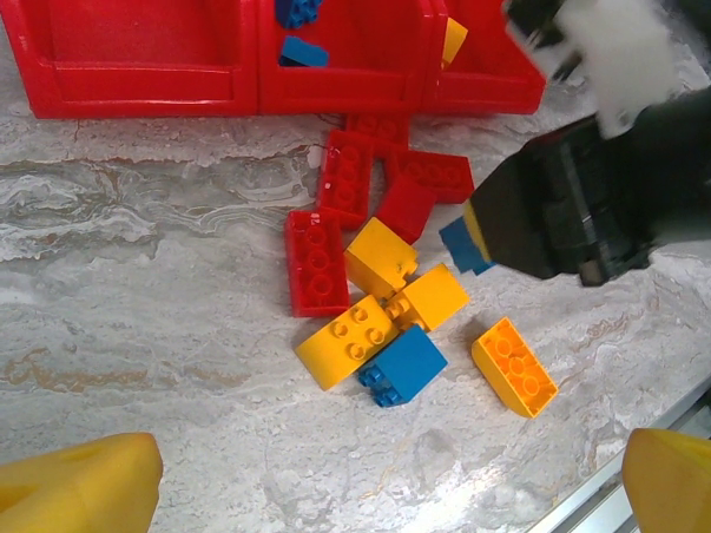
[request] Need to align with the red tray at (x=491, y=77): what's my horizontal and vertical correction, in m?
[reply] 0.080 right; 0.062 up
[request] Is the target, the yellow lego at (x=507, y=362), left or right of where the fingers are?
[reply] right
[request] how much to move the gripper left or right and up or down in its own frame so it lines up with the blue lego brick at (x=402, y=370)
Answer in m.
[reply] 0.008 right; 0.091 down
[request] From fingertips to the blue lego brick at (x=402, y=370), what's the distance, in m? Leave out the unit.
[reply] 0.180
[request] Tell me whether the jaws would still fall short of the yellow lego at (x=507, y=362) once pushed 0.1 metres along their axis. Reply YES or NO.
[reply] YES
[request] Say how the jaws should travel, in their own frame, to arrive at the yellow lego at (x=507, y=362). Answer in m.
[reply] 0.082 right; 0.114 down; 0.196 forward
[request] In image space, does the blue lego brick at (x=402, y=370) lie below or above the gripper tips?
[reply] above
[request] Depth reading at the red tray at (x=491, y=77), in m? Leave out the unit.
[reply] 0.364
